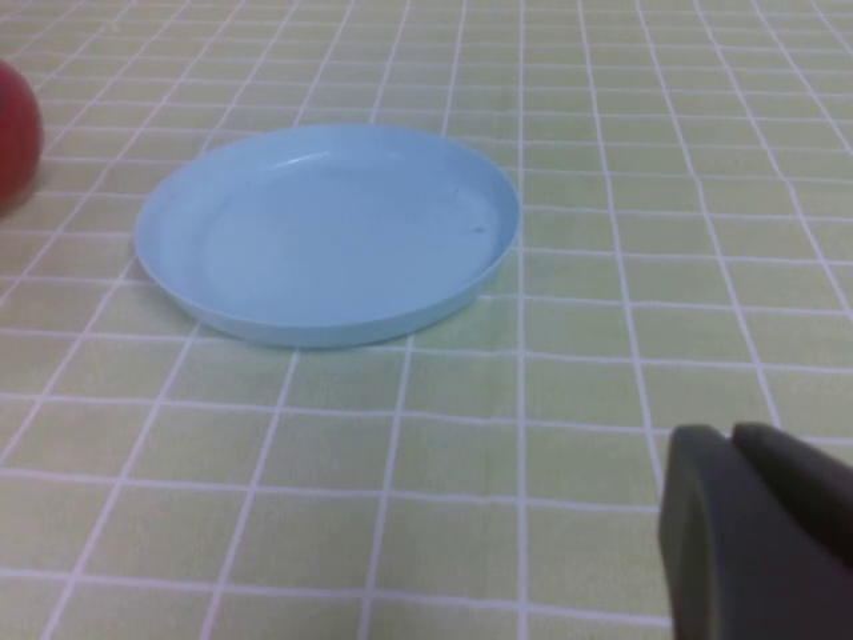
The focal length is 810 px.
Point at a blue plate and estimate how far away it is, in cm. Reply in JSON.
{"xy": [325, 234], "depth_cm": 42.9}
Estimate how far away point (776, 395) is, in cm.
33.6
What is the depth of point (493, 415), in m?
0.328
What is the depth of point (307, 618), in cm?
25.9
